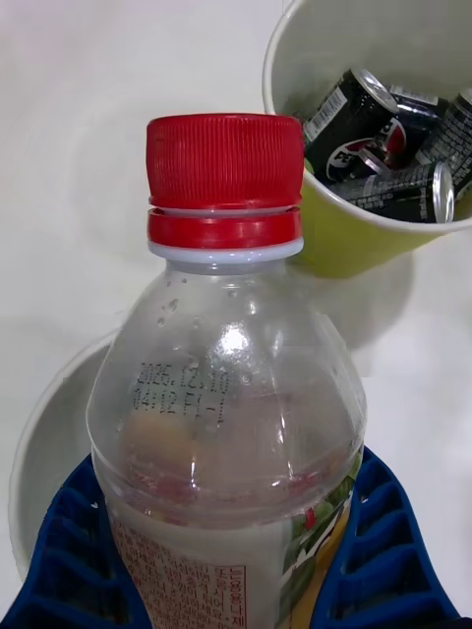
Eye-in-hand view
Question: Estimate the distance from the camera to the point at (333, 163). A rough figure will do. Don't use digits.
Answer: three hundred thirty millimetres

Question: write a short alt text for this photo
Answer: a blue gripper holding a red-capped plastic bottle near a bucket of black cans.

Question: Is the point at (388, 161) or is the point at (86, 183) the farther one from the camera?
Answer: the point at (86, 183)

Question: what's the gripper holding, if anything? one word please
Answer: bottle

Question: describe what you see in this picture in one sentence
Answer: a clear plastic bottle with a red cap sits between blue gripper fingers, with a yellow-green bucket of dark cans and another pale round container behind it on a white surface.

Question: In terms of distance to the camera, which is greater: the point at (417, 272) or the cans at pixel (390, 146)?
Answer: the point at (417, 272)

